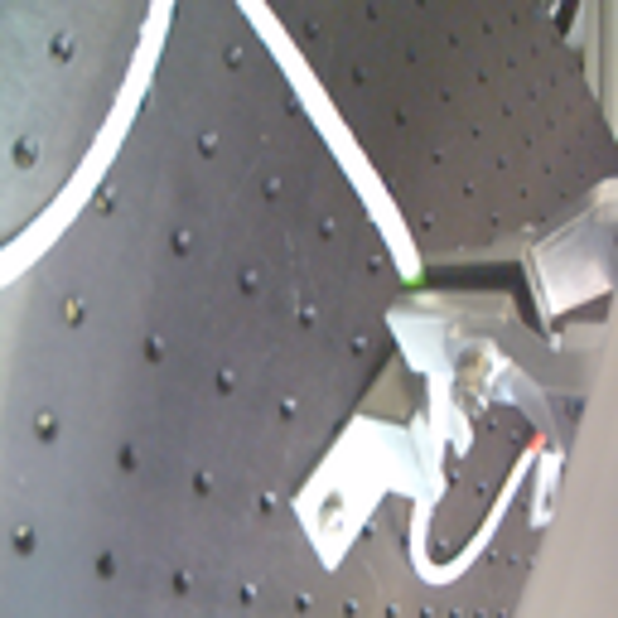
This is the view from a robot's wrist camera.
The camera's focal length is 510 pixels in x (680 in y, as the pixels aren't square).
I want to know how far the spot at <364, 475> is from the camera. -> 17.6 cm
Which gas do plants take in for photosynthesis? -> Carbon dioxide
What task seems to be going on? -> It may be work on cables and a metal fitting, but the exact task isn't clear.
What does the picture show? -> A dark surface dotted with a grid of holes, with white cables and a shiny metal bracket assembly on it.
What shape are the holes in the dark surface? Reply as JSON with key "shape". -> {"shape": "round"}
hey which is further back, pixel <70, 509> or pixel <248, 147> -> Pixel <248, 147>
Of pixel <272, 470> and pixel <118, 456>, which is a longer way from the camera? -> Pixel <272, 470>
